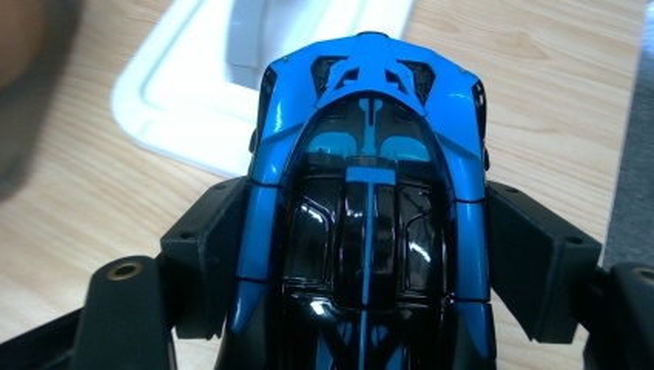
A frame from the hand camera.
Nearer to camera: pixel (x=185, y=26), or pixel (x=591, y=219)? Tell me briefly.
Pixel (x=591, y=219) is the nearer one.
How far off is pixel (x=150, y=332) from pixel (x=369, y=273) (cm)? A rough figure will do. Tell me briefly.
About 4 cm, straight-line.
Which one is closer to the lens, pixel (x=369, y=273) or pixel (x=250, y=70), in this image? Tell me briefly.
pixel (x=369, y=273)
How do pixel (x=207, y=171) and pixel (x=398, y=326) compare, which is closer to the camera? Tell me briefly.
That's pixel (x=398, y=326).
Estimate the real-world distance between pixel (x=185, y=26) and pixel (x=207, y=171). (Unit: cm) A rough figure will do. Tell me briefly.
Looks like 13 cm.
